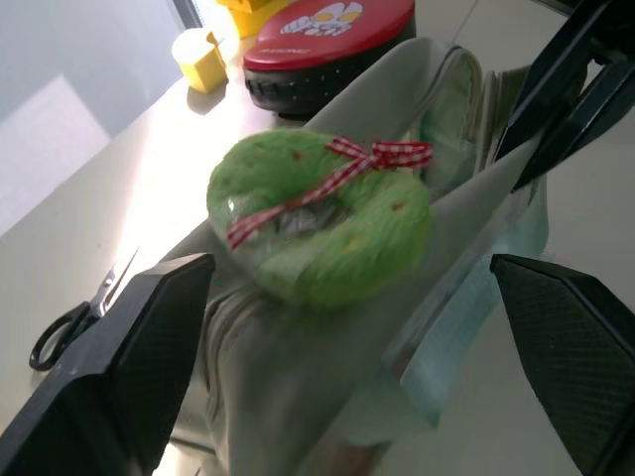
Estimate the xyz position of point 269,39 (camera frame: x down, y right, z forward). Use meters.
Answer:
(-0.230, -0.056, 0.446)

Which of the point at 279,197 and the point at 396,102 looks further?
the point at 396,102

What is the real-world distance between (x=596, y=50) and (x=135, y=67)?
0.944m

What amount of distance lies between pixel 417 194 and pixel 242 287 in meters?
0.057

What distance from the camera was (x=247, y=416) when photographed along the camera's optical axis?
0.098m

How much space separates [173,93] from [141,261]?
312 mm

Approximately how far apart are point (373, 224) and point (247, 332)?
45 mm

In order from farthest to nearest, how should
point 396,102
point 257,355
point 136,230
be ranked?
point 136,230, point 396,102, point 257,355

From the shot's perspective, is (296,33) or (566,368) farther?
(296,33)

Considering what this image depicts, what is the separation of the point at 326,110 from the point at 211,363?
11.6 centimetres

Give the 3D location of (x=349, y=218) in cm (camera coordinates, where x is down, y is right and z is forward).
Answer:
(-0.6, 0.9, 11.2)

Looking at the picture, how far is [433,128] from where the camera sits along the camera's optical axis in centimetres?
19.1

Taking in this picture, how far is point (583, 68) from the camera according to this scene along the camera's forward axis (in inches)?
5.16

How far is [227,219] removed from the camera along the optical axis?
112mm

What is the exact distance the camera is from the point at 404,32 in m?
0.411

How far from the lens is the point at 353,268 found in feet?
0.324

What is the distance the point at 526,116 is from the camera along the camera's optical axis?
132 millimetres

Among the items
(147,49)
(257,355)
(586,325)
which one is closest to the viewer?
(586,325)

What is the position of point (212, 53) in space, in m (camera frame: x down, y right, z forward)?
(-0.255, -0.143, 0.530)

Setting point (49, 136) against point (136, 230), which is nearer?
point (136, 230)

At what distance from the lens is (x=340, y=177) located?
0.393 ft

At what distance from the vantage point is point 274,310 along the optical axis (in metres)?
0.111
